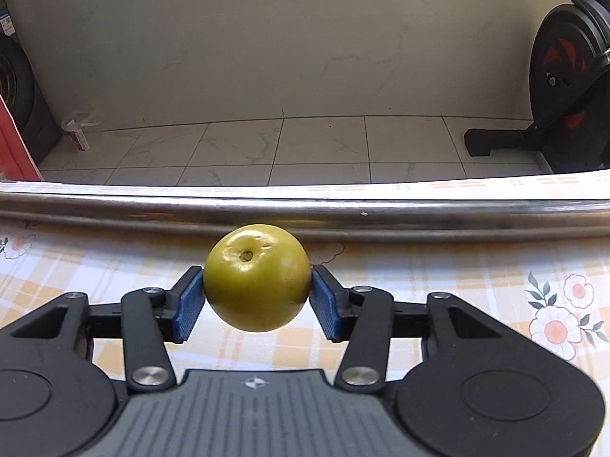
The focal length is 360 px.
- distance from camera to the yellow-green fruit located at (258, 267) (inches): 4.8
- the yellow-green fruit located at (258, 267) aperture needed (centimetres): 3.9
